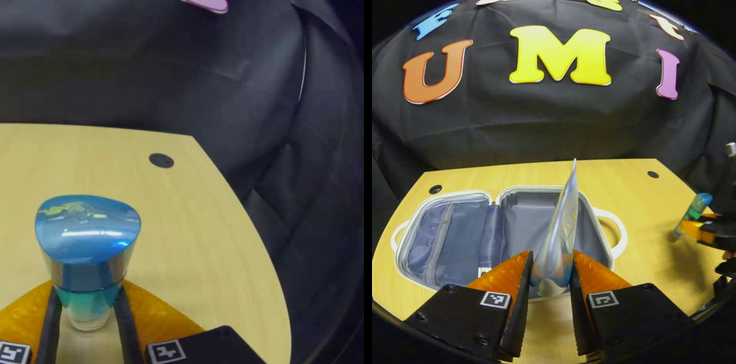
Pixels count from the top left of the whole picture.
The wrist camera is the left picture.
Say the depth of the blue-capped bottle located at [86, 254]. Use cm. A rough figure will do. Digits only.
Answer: 8
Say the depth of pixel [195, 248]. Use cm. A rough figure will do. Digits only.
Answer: 36
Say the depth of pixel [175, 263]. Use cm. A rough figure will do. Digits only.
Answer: 32
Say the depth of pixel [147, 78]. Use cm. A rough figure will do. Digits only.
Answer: 59
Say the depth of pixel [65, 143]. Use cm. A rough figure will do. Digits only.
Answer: 49
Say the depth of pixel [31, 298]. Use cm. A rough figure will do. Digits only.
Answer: 10
